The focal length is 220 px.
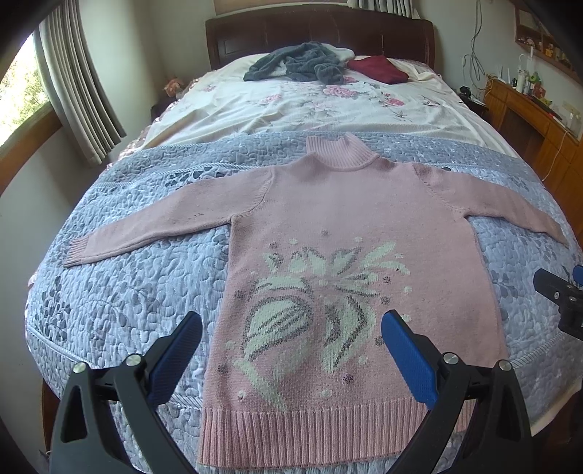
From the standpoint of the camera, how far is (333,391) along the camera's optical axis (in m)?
0.215

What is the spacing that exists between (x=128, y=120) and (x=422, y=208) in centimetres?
169.8

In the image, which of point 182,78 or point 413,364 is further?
point 182,78

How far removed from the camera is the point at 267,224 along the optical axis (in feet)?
1.259

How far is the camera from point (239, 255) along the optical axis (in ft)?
1.119

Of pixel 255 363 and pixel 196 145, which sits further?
pixel 196 145

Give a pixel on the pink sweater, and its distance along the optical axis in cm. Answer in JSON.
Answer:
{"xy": [349, 256], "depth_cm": 32.8}

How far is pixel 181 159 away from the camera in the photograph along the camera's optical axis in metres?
0.566

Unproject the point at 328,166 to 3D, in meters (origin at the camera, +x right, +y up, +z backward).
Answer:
(0.085, 0.183, -0.478)

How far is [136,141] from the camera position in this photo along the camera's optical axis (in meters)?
0.709

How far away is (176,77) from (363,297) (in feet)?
7.231

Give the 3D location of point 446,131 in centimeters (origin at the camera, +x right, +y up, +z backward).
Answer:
(53.1, 39.7, -55.1)

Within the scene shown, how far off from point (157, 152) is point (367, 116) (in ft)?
2.337

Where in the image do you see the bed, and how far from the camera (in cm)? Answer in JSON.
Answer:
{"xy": [127, 291], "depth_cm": 29.2}

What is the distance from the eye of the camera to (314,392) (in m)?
0.217

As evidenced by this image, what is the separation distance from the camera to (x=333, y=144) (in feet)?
1.816

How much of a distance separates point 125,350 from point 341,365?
1.003 ft

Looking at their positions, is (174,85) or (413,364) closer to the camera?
(413,364)

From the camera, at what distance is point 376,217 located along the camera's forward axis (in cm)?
38.0
